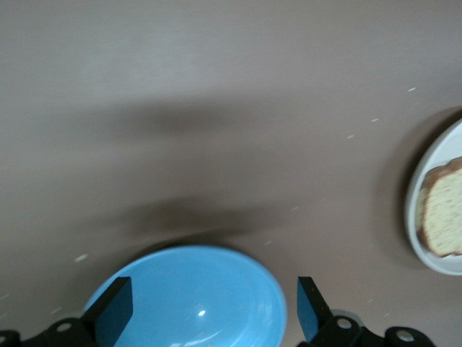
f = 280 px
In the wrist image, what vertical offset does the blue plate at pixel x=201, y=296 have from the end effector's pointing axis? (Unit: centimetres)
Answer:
Down 7.1 centimetres.
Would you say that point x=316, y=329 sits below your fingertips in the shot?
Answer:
Yes.
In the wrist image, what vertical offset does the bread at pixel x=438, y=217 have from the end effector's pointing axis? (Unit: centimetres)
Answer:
Up 0.7 centimetres.
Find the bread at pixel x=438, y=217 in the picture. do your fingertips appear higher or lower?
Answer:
Lower.
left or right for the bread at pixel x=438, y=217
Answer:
Right.
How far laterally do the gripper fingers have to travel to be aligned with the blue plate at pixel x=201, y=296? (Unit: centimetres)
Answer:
Left 2.3 centimetres.
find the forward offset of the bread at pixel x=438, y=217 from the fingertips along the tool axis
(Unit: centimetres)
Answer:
13.6 centimetres.
